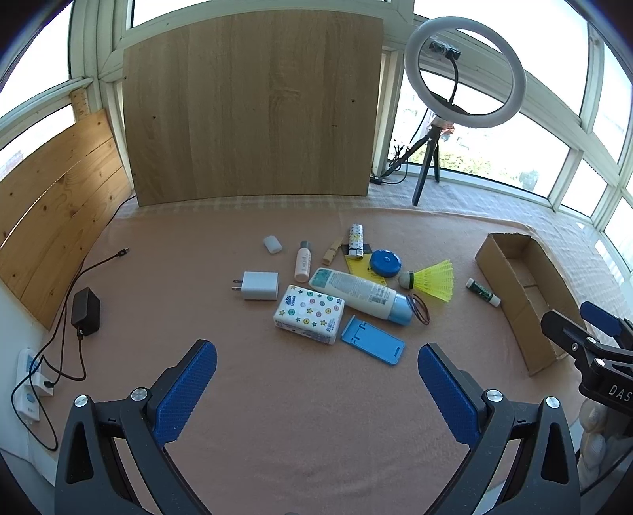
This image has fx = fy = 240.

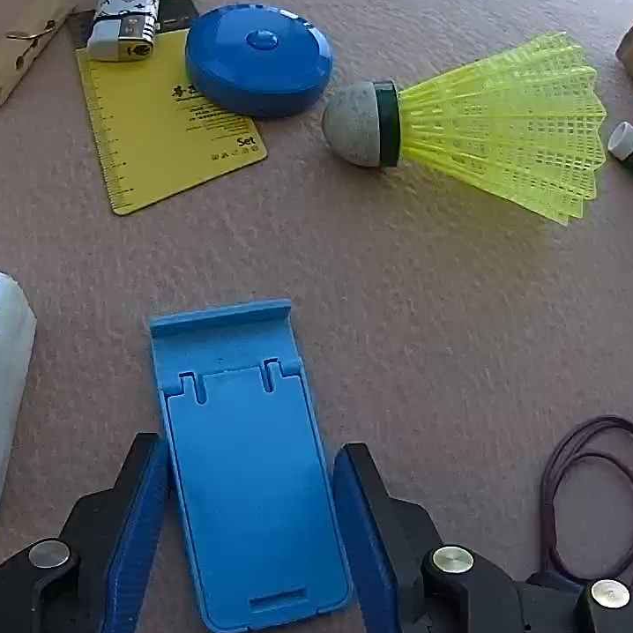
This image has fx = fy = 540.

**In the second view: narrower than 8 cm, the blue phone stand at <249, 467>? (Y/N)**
Y

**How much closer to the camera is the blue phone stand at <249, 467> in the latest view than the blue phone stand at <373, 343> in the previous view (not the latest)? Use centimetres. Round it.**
16

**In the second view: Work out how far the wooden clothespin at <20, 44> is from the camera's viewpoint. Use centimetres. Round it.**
16

